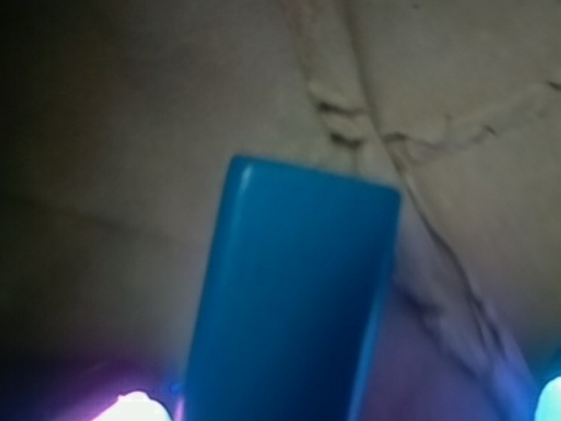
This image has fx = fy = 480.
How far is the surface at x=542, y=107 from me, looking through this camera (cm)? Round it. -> 8 centimeters
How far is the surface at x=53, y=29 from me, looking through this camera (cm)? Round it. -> 8 centimeters
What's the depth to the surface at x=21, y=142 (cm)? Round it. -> 8 centimeters
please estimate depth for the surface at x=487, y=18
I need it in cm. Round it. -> 8 centimeters
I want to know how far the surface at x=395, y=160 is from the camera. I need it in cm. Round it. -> 8 centimeters
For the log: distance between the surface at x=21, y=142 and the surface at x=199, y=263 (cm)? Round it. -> 4 centimeters
